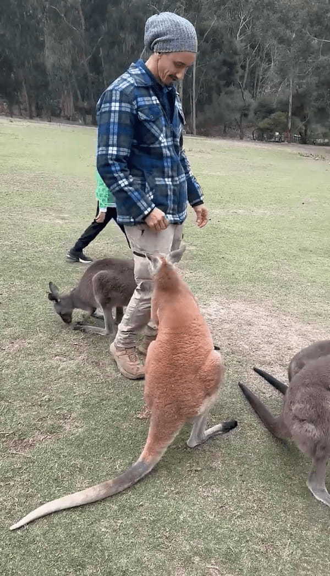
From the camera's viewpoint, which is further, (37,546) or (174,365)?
(174,365)

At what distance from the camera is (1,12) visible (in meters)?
27.1

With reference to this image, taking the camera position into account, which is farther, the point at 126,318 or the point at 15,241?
the point at 15,241

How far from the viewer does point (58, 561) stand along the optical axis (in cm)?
161

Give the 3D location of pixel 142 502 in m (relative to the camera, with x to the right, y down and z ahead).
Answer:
(-0.09, 0.84, 1.87)

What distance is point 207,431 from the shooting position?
2260mm

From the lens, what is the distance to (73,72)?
28.4 meters

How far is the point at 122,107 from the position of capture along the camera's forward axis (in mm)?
2209

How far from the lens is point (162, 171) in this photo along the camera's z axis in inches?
94.6

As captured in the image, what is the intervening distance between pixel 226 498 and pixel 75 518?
595mm

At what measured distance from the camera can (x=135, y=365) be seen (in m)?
2.72

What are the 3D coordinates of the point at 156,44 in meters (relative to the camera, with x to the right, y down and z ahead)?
(-0.04, -1.11, 2.20)

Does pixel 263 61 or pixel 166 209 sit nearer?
pixel 166 209

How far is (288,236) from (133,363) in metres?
3.79

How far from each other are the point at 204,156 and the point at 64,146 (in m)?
4.19

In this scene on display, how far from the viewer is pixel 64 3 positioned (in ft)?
90.4

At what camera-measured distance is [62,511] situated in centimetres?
179

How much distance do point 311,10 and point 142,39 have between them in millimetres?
9184

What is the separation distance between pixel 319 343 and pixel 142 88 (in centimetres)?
156

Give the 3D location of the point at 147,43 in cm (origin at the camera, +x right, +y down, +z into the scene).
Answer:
(-8, -115, 226)

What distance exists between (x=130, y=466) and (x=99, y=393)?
0.64 m

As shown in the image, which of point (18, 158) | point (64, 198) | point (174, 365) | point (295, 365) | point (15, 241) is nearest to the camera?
point (174, 365)

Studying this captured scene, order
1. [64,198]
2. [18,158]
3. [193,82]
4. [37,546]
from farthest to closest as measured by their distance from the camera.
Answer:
[193,82] > [18,158] > [64,198] > [37,546]
